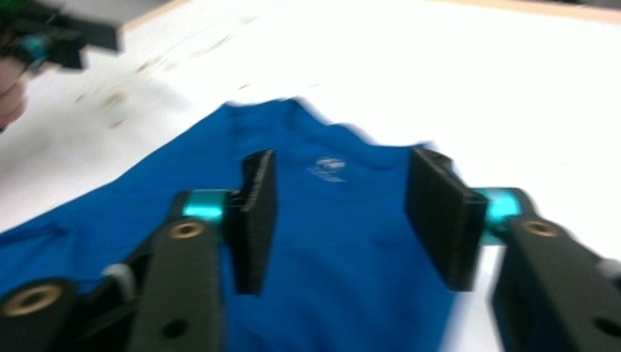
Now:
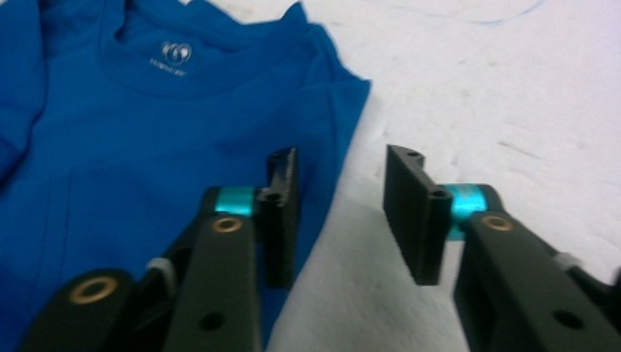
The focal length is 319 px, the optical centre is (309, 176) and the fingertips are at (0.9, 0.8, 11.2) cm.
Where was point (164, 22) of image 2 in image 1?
[317, 140]
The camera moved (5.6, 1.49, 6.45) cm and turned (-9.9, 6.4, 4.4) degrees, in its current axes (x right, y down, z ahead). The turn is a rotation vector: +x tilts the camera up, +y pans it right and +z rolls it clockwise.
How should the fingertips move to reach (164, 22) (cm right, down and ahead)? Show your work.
In image 1: (317, 140)
Lens distortion: small
Without the rotation = (317, 140) rotated by (9.9, -6.4, -4.4) degrees = (276, 83)
Disparity in x = 276 - 164 = 112 px
Pixels from centre = 276 - 309 = -33 px
Depth = (focal length × move right - pixels from centre × move ahead) / disparity = (319 × 5.6 - (-33) × 6.45) / 112 = (1786.4 - (-212.85)) / 112 = 1999.25 / 112 = 17.9 cm
Right of the camera = (x - centre x) × depth / focal length = (164 - 309) × 17.9 / 319 = -8.1 cm
Down from the camera = (y - centre y) × depth / focal length = (22 - 176) × 17.9 / 319 = -8.6 cm
Offset = (right, down, depth) - fingertips = (-8.1, -8.6, 17.9) - (0.9, 0.8, 11.2) = (-9.0, -9.4, 6.7) cm
Between the fingers? no
